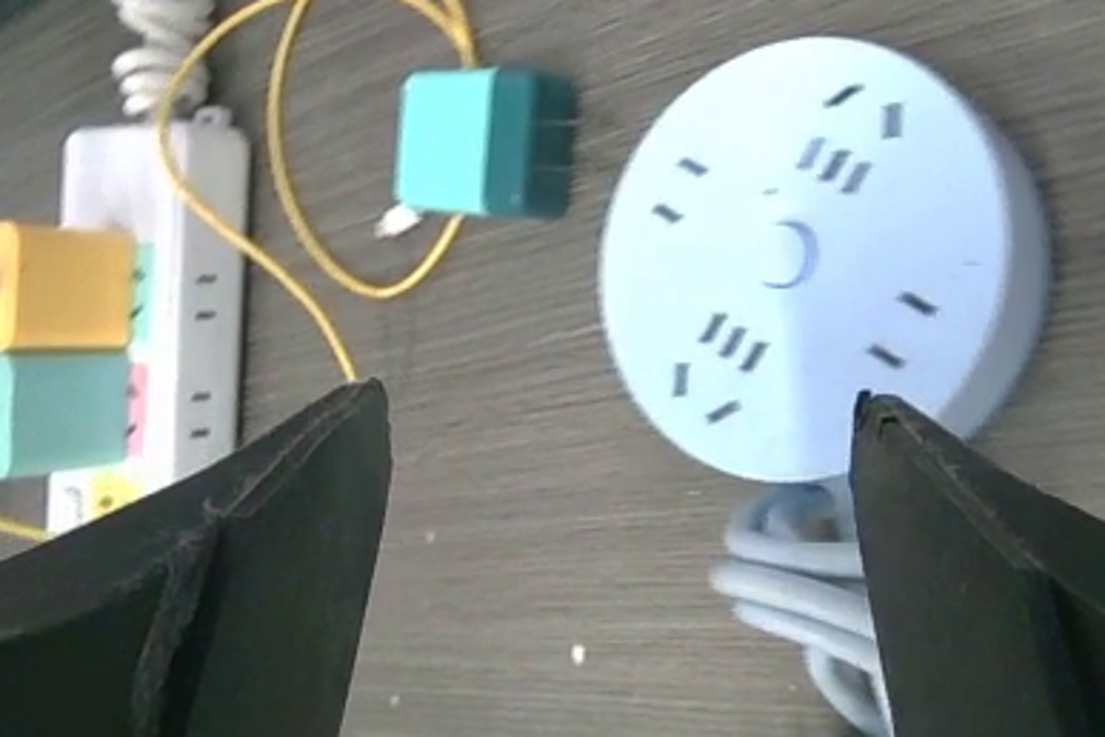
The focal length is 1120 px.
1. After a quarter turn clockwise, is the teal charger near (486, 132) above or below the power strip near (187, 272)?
below
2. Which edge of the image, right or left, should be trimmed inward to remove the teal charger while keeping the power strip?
right
